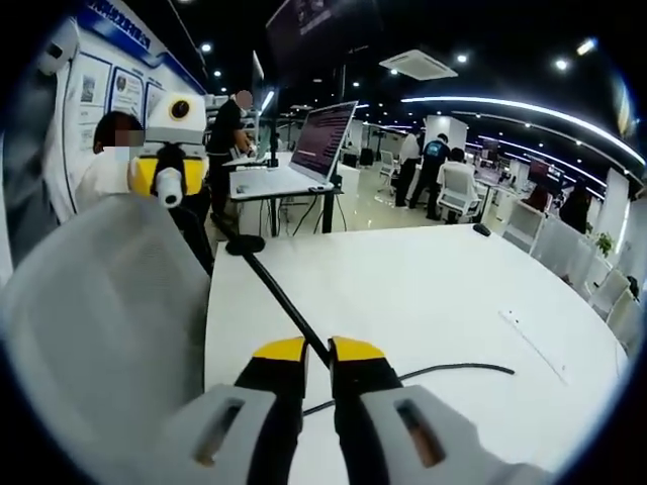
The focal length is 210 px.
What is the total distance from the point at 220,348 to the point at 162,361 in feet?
0.314

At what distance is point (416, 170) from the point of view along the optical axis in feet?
11.221

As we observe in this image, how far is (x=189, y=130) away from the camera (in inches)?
7.62

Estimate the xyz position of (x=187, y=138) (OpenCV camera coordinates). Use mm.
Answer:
(-166, -128, 198)

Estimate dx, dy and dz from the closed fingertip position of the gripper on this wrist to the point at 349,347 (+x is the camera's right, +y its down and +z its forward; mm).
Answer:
(9, -9, -27)

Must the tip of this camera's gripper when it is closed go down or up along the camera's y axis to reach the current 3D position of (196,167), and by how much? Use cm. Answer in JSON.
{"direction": "up", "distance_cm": 12.7}

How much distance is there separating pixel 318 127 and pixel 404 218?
2.834 m

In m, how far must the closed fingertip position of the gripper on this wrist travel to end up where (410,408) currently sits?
0.083

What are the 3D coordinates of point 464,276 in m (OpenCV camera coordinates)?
(0.378, 0.087, 0.475)

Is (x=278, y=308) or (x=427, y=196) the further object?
(x=427, y=196)

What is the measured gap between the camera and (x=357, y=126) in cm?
472.0

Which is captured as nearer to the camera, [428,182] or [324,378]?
[324,378]

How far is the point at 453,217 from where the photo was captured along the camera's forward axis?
2.651 meters

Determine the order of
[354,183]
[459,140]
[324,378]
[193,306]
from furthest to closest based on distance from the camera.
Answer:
[459,140], [354,183], [193,306], [324,378]

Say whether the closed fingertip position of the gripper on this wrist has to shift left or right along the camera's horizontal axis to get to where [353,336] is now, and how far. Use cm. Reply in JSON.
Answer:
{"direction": "right", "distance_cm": 4.3}

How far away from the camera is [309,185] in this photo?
0.538 meters

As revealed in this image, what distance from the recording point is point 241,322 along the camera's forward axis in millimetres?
311

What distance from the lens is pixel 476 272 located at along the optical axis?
49.5 cm

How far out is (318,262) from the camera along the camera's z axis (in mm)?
494

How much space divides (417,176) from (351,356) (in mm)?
3961

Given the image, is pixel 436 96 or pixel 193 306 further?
pixel 436 96

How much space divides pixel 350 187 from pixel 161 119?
78.95 inches

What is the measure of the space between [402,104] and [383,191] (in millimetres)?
2670

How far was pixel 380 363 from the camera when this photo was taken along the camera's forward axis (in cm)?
8.0

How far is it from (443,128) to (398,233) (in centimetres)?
585.0

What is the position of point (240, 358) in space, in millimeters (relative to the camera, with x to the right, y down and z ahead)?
(-117, 161, 252)

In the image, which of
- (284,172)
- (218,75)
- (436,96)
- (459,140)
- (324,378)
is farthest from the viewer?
(459,140)
